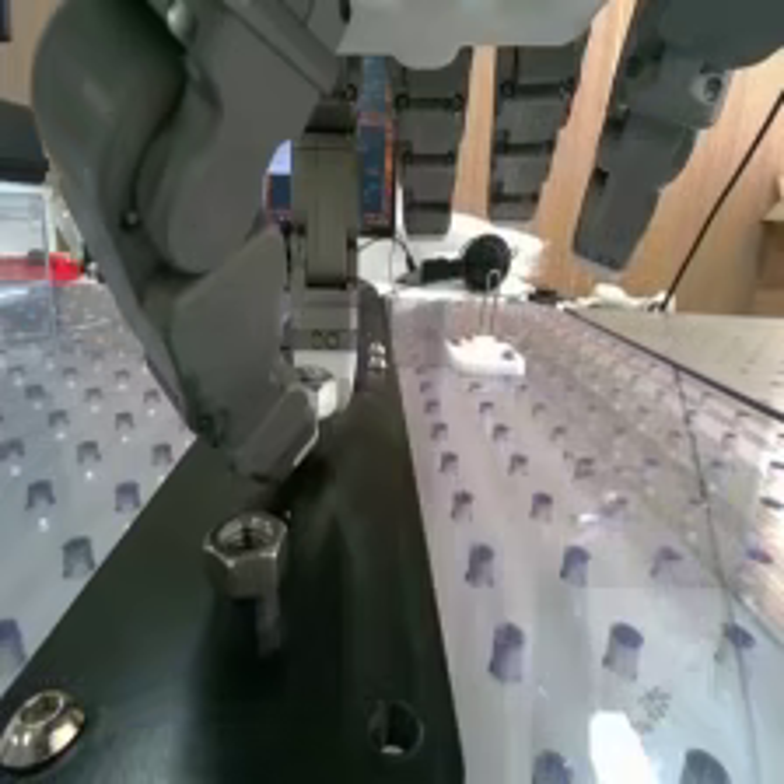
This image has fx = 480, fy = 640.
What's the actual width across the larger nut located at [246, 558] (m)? 0.013
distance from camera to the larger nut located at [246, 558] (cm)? 7.7
